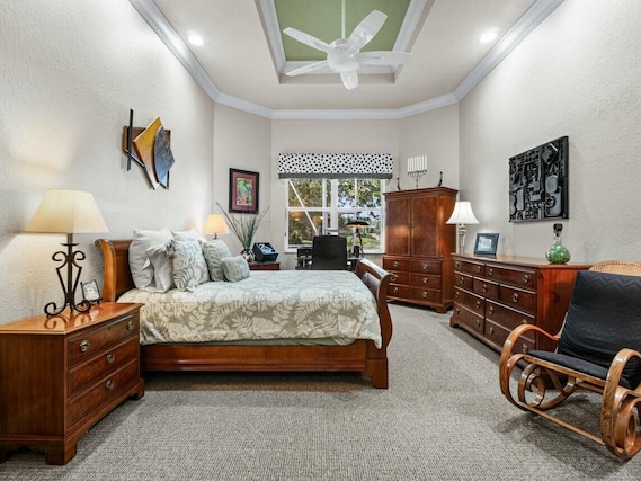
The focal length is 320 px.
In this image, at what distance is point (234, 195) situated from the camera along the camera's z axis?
511cm

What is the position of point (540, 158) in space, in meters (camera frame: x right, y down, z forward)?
(2.09, -0.78, 3.11)

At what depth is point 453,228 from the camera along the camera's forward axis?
4769 mm

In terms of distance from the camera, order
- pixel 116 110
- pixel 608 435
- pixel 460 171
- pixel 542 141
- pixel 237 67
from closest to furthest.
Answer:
pixel 608 435 < pixel 116 110 < pixel 542 141 < pixel 237 67 < pixel 460 171

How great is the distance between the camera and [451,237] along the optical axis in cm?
472

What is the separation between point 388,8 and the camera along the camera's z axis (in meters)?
3.46

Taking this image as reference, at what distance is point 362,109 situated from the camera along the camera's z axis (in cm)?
550

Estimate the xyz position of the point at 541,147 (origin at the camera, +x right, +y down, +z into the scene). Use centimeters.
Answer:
(209, -89, 309)

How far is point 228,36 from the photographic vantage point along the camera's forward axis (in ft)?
11.6

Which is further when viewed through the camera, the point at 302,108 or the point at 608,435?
the point at 302,108

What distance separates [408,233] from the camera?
4871mm

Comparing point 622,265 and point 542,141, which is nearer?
point 622,265

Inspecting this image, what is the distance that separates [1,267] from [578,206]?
3970 millimetres

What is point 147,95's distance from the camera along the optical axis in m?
3.06

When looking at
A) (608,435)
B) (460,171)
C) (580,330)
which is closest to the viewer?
(608,435)

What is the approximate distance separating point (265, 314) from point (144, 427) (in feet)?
3.12

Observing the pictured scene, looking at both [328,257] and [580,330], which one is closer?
[580,330]

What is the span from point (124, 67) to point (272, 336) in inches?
99.8

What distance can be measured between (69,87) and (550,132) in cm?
390

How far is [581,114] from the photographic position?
265 centimetres

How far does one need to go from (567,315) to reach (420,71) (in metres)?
3.48

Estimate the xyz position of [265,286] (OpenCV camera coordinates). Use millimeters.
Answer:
(-443, 370, 2597)

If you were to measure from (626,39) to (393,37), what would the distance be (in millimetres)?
2358
